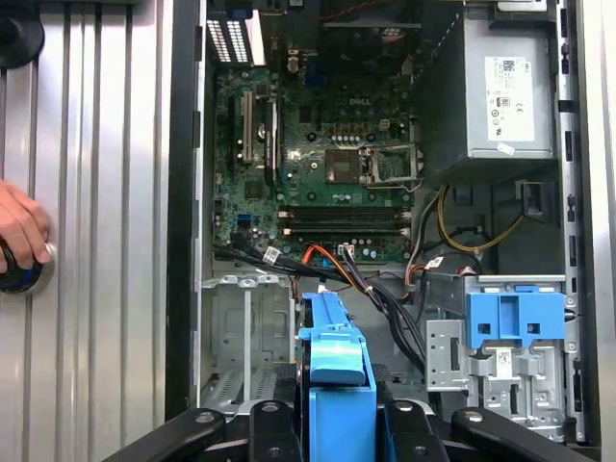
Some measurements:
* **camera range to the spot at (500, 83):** 34.2 centimetres.
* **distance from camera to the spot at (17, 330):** 47.2 centimetres.
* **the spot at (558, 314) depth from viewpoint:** 31.8 centimetres.
